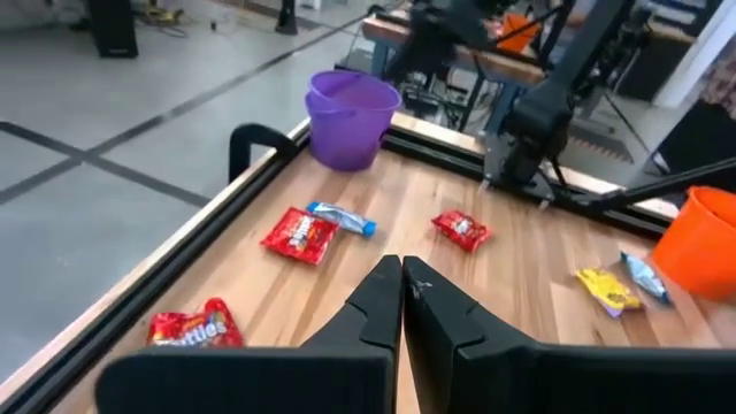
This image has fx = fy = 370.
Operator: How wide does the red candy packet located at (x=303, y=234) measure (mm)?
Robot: 67 millimetres
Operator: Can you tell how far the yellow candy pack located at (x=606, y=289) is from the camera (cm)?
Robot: 49.6 centimetres
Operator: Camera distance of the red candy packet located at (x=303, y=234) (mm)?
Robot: 452 millimetres
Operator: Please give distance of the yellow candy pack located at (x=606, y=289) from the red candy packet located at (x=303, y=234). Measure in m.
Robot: 0.409 metres
